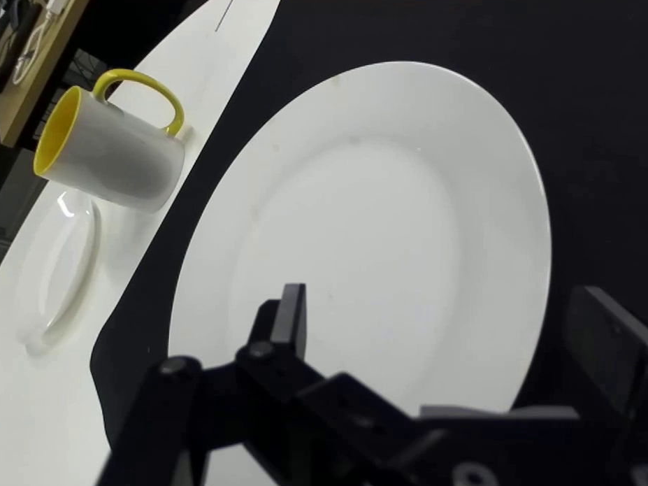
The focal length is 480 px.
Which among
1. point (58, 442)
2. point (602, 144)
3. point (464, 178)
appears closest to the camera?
point (602, 144)

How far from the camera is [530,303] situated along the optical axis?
6.67 inches

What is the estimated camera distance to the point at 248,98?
39.9 cm

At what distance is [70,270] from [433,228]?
1.546 feet

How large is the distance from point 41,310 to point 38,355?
55mm

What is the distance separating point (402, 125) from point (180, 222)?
0.764ft

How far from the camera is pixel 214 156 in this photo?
0.407 metres

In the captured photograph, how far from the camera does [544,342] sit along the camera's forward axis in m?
0.182

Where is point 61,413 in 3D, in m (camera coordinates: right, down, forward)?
(-0.246, 0.160, 0.459)

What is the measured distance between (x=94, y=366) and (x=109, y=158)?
18.8cm

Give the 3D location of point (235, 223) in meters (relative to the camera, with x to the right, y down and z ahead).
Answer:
(-0.058, -0.013, 0.321)

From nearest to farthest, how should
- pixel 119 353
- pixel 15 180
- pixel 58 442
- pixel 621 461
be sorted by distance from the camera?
1. pixel 621 461
2. pixel 119 353
3. pixel 58 442
4. pixel 15 180

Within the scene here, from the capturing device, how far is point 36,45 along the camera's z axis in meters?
1.176

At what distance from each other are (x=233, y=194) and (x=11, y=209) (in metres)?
4.015

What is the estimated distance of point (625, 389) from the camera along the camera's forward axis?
0.393ft

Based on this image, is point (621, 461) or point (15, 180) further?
point (15, 180)

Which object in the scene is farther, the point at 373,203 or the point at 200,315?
the point at 200,315

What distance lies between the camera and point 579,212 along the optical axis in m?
0.187

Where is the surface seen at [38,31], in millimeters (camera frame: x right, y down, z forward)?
(-697, -516, 1195)

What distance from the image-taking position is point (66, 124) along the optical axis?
0.437 metres

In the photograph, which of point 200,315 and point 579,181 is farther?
point 200,315

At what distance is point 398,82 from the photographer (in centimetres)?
25.2

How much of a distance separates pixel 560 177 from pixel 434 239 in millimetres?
59
